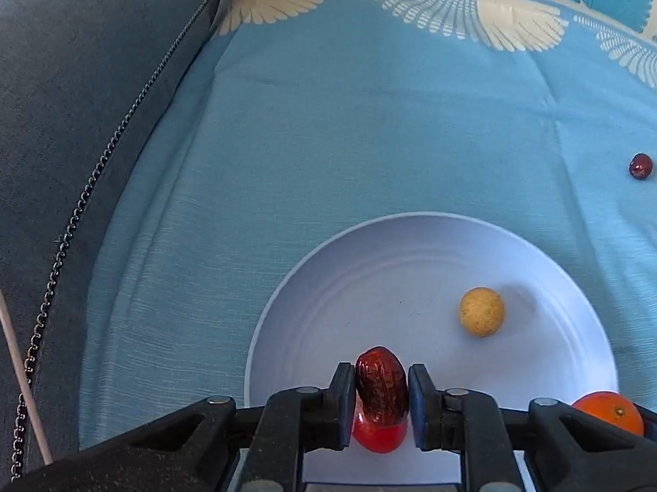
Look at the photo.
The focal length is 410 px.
[request] Approaching the wrinkled dark red date located at (382, 382) to sweep it over to the blue sofa armrest located at (69, 129): come at it from the right or left, in camera terms?
[reply] Right
[request] If the wrinkled dark red date located at (382, 382) is to end up where the yellow ball fruit located at (482, 312) is now, must it go right or left in the camera view?
[reply] Right
[request] If I drag the yellow ball fruit located at (482, 312) straight away from the blue sofa armrest located at (69, 129), which way does it move in the image, right or left?
[reply] Right
[request] Considering only the wrinkled dark red date located at (382, 382) and the yellow ball fruit located at (482, 312), is the yellow ball fruit located at (482, 312) in the foreground or the background?
[reply] The background
